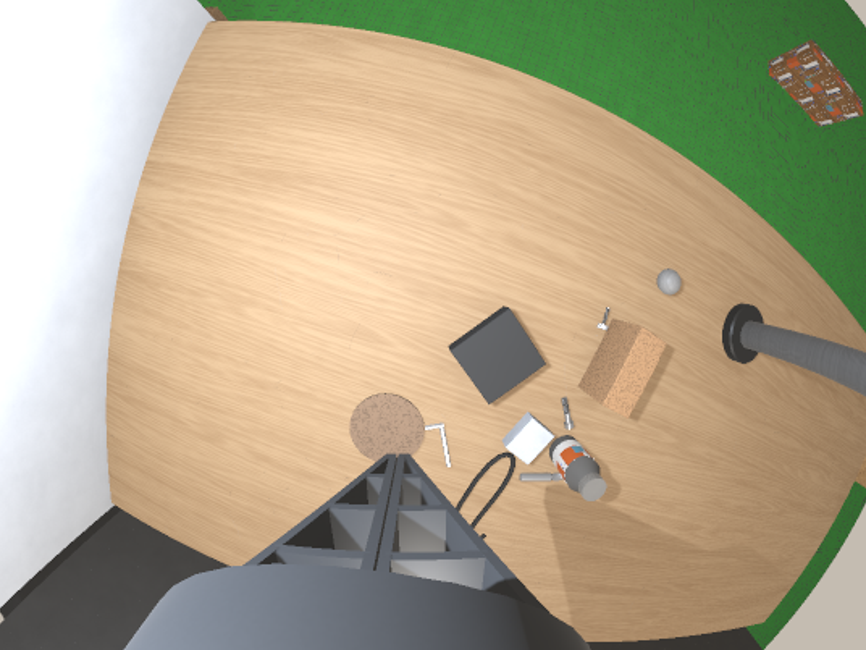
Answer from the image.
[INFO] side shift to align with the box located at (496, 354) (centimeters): right 9.2
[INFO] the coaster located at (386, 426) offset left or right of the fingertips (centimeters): left 3.3
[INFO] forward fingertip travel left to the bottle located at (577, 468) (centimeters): 22.4
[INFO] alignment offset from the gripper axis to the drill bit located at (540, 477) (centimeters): right 16.8 / down 17.5
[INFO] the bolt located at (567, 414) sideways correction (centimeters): right 19.5
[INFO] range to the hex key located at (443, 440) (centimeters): 46.1
